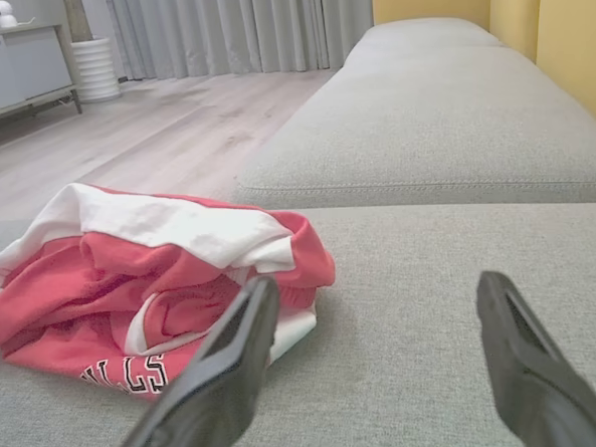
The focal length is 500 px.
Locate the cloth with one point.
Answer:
[189,284]

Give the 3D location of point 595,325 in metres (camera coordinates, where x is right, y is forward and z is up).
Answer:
(0.162, 0.248, -0.056)

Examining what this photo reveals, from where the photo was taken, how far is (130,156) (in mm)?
2156

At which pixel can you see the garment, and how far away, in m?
(149,291), 0.262 m

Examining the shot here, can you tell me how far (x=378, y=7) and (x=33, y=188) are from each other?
1946mm

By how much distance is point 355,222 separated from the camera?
41.8 cm

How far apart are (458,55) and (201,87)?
99.56 inches

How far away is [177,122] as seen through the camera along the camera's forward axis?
8.637 feet

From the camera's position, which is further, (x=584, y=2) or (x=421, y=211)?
(x=584, y=2)

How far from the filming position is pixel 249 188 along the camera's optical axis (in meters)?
0.671

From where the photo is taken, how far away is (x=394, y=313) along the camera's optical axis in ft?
0.920

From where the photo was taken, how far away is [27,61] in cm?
273.2

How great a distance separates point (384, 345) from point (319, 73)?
3.508m

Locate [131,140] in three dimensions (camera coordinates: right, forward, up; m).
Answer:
(-0.740, 2.380, 0.372)

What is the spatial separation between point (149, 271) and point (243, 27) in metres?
3.807

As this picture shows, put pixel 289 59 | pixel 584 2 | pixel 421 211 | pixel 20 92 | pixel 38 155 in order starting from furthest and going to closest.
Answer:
1. pixel 289 59
2. pixel 20 92
3. pixel 38 155
4. pixel 584 2
5. pixel 421 211

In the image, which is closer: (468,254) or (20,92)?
(468,254)

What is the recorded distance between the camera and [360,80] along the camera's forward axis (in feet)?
3.438

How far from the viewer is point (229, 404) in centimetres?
8.1
